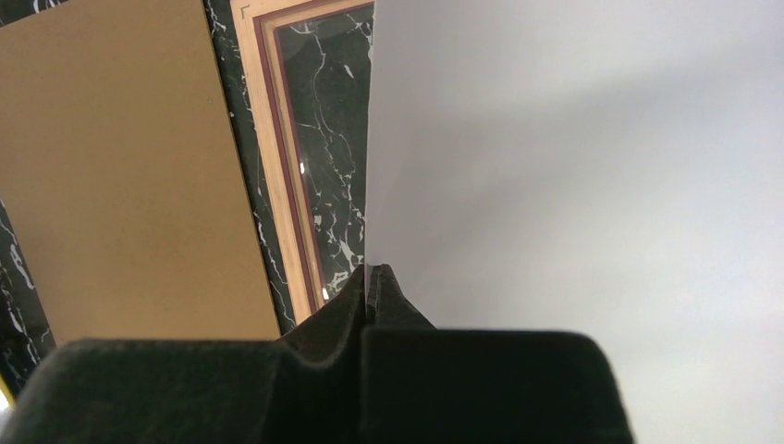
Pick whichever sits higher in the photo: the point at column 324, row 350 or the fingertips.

the fingertips

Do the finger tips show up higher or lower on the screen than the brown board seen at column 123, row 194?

lower

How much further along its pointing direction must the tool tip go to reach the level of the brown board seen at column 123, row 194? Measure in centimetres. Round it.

17 centimetres

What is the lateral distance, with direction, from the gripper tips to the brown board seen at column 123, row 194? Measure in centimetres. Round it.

23 centimetres to the left

